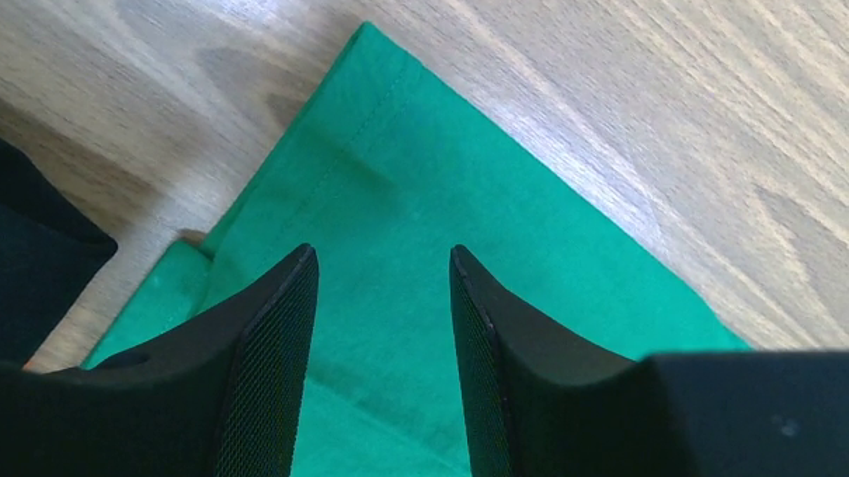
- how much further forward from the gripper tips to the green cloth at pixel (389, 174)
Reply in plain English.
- In the gripper's forward direction, the gap from the tips to the green cloth measures 0.037 m.
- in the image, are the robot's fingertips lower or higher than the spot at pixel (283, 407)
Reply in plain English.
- The robot's fingertips are higher in the image.
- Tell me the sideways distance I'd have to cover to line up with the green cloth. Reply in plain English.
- The arm's lateral step to align the jaws with the green cloth is 0.002 m to the right.
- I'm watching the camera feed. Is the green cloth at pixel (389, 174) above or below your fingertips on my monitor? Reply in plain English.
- The green cloth at pixel (389, 174) appears above the fingertips in the camera image.
